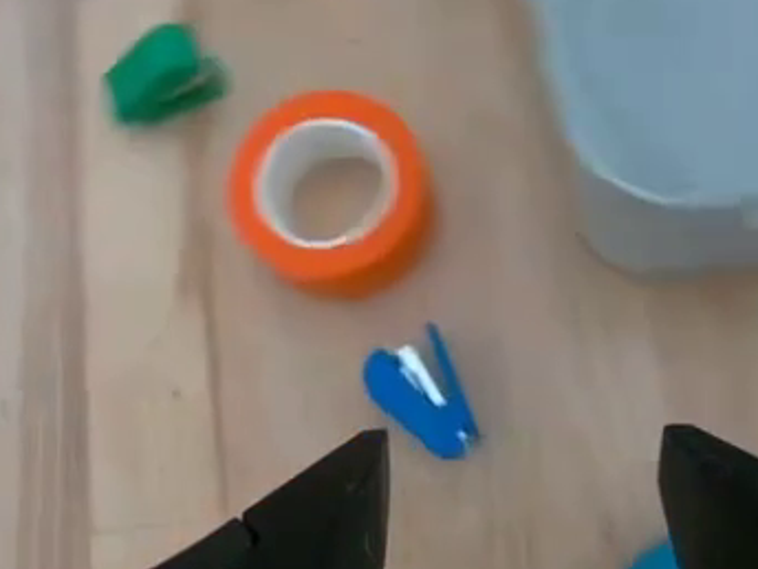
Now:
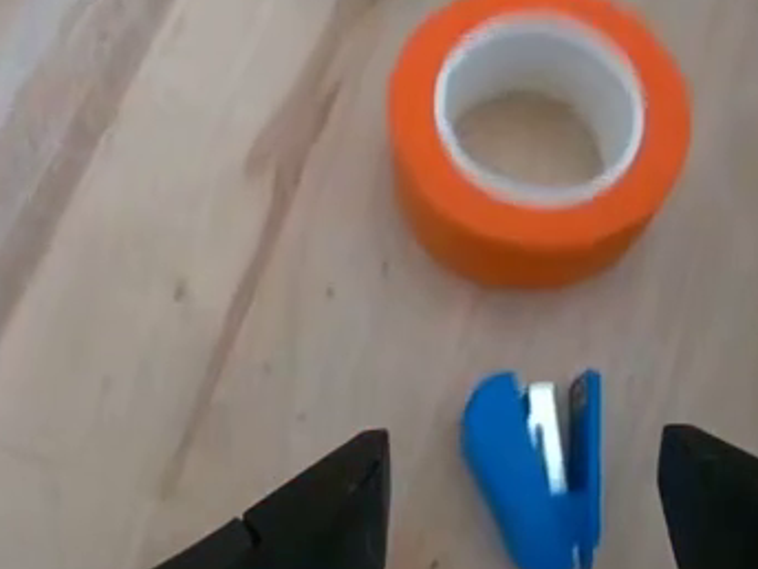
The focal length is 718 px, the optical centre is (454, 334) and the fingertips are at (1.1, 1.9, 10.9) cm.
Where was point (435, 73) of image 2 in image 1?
[251, 194]
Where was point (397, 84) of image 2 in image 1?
[235, 211]
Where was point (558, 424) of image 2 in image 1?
[425, 365]
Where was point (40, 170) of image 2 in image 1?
[60, 364]
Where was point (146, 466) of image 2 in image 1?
[206, 503]
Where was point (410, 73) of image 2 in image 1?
[238, 200]
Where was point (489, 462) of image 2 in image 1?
[391, 403]
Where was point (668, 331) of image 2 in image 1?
[474, 275]
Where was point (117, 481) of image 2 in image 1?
[194, 520]
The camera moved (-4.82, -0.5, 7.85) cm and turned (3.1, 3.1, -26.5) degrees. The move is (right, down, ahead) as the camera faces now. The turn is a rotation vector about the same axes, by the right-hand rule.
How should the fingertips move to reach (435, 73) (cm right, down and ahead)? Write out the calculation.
Match in image 1: (251, 194)
Lens distortion: small
With the camera's turn undone = (251, 194) rotated by (-3.1, -3.1, 26.5) degrees = (288, 146)
Shift in x = 288 - 435 = -147 px
Pixels from centre = 288 - 454 = -166 px
Depth = (focal length * move right - pixels from centre * move ahead) / shift = (718 * (-4.82) - (-166) * 7.85) / (-147) = (-3460.76 - (-1303.1)) / (-147) = -2157.66 / (-147) = 14.7 cm
Right of the camera = (x - centre x) * depth / focal length = (435 - 454) * 14.7 / 718 = -0.4 cm
Down from the camera = (y - centre y) * depth / focal length = (73 - 334) * 14.7 / 718 = -5.3 cm
From the fingertips = (right, down, depth) - fingertips = (-0.4, -5.3, 14.7) - (1.1, 1.9, 10.9) = (-1.5, -7.2, 3.8) cm
Would closing now pinch that exact spot? no
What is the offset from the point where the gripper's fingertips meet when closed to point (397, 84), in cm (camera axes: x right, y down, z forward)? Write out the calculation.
Match in image 1: (235, 211)
Lens distortion: small
With the camera's turn undone = (235, 211) rotated by (-3.1, -3.1, 26.5) degrees = (266, 154)
Shift in x = 266 - 397 = -131 px
Pixels from centre = 266 - 454 = -188 px
Depth = (focal length * move right - pixels from centre * move ahead) / shift = (718 * (-4.82) - (-188) * 7.85) / (-131) = (-3460.76 - (-1475.8)) / (-131) = -1984.96 / (-131) = 15.2 cm
Right of the camera = (x - centre x) * depth / focal length = (397 - 454) * 15.2 / 718 = -1.2 cm
Down from the camera = (y - centre y) * depth / focal length = (84 - 334) * 15.2 / 718 = -5.3 cm
From the fingertips = (right, down, depth) - fingertips = (-1.2, -5.3, 15.2) - (1.1, 1.9, 10.9) = (-2.3, -7.2, 4.3) cm
Would closing now pinch that exact spot? no
